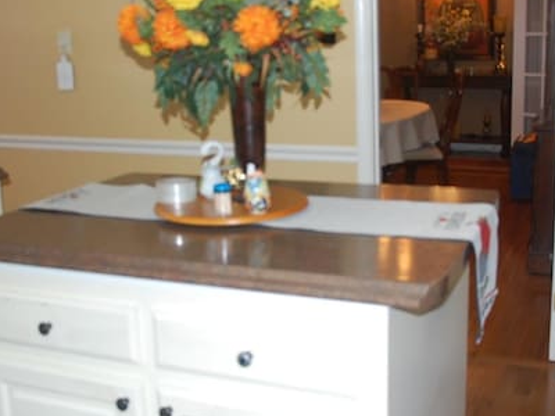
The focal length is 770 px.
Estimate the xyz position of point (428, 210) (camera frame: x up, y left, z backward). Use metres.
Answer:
(-0.01, -0.39, -2.01)

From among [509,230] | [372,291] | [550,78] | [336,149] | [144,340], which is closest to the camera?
[372,291]

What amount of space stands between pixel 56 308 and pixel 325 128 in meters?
1.71

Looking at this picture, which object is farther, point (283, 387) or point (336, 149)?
point (336, 149)

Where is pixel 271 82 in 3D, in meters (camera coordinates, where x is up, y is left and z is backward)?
(0.32, 0.02, -1.94)

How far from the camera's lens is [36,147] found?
3.88 metres

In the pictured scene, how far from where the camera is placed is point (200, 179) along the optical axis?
6.96 ft

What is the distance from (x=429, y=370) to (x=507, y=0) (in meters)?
7.81

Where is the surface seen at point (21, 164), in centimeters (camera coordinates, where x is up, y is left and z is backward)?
(22, 130, -394)

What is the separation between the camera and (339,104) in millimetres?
3225

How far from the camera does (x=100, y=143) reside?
3.72 meters

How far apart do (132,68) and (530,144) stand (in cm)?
365

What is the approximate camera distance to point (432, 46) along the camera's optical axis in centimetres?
903

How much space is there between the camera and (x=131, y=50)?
3.53m

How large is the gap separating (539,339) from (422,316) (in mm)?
2090

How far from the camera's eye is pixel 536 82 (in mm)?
7977

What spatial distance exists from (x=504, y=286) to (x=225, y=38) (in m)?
3.07

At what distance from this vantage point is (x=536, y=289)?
14.0 ft

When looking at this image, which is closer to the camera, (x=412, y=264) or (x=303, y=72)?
(x=412, y=264)

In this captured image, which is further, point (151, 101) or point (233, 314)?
point (151, 101)

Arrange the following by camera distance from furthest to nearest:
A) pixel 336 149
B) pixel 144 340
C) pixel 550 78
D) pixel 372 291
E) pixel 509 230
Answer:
1. pixel 509 230
2. pixel 550 78
3. pixel 336 149
4. pixel 144 340
5. pixel 372 291

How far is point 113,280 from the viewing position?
5.78ft

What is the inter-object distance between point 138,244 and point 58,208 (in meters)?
0.45
